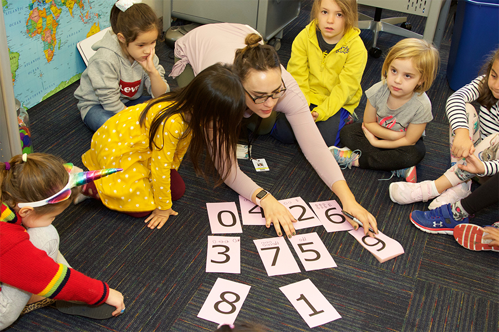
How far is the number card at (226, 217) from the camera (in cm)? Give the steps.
Endpoints: (206, 203), (241, 232)
Real size: about 20.6 cm
Size in pixels = sqrt((241 - 206)^2 + (232 - 203)^2) = 45 px
Focal length: about 420 px
Distance from the camera = focal length * real size / size in pixels = 420 * 20.6 / 45 = 192.3 cm
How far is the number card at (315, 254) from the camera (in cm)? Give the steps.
Endpoints: (288, 239), (336, 266)
Real size: about 22.9 cm
Size in pixels = sqrt((336 - 288)^2 + (266 - 239)^2) = 55 px
Distance from the camera = focal length * real size / size in pixels = 420 * 22.9 / 55 = 174.9 cm
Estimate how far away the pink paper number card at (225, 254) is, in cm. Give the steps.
Endpoints: (223, 236), (223, 272)
Real size: about 14.7 cm
Size in pixels = 272 - 236 = 36 px
Distance from the camera = focal length * real size / size in pixels = 420 * 14.7 / 36 = 171.5 cm
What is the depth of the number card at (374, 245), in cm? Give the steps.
Endpoints: (348, 231), (404, 252)
Real size: about 25.4 cm
Size in pixels = sqrt((404 - 348)^2 + (252 - 231)^2) = 60 px
Distance from the camera = focal length * real size / size in pixels = 420 * 25.4 / 60 = 177.8 cm
